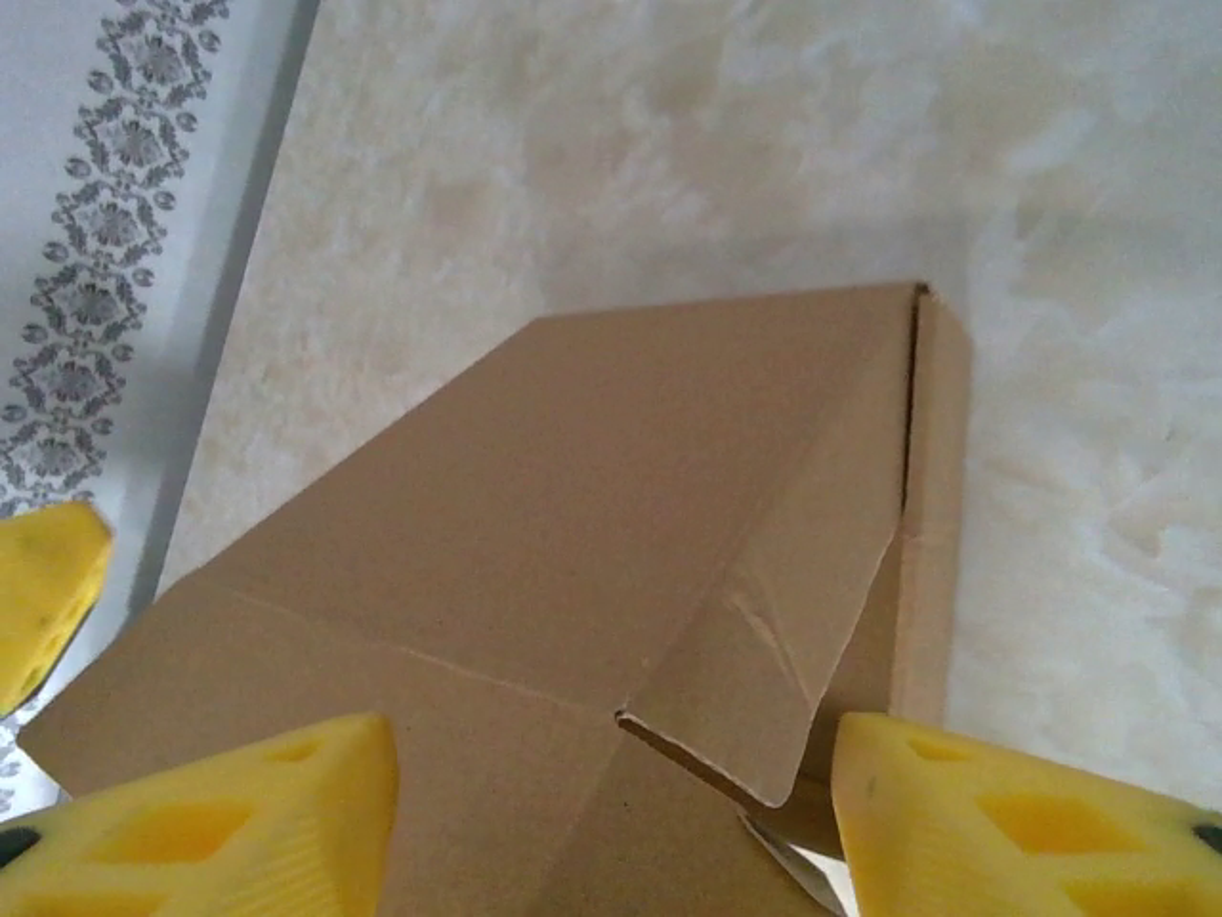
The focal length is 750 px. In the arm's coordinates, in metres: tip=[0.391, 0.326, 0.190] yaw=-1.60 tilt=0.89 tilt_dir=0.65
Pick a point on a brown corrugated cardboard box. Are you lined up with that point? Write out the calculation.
Brown corrugated cardboard box: pixel (669, 526)
Spot straight below the gripper: (678, 736)
Error right in the image: about -0.021 m
Error up in the image: about 0.033 m
Image right, in the arm's axes = (cos(yaw), sin(yaw)) = (cos(-1.60), sin(-1.60)) = (-0.029, -1.000)
Image up, in the arm's axes = (-sin(yaw), cos(yaw)) = (1.000, -0.029)
Move = error right * image right + error up * image up = -0.021 * (-0.029, -1.000) + 0.033 * (1.000, -0.029) = (0.034, 0.020) m
Goal = tip + move = (0.391, 0.326) + (0.034, 0.020) = (0.425, 0.346) m
Distance to move = sqrt(0.034^2 + 0.020^2) = 0.039 m
Lined up (within 0.02 m)? 0.039 >= 0.02, so no
